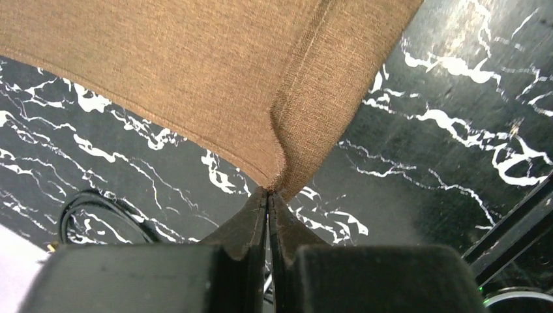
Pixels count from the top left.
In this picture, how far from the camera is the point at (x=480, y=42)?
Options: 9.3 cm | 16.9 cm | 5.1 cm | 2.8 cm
16.9 cm
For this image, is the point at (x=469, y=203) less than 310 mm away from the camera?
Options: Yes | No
Yes
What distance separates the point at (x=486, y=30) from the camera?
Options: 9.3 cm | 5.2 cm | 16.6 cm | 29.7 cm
16.6 cm
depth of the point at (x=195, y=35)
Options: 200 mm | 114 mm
200 mm
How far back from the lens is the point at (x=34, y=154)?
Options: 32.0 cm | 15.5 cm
32.0 cm
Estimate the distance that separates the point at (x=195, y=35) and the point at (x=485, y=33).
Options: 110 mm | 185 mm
185 mm
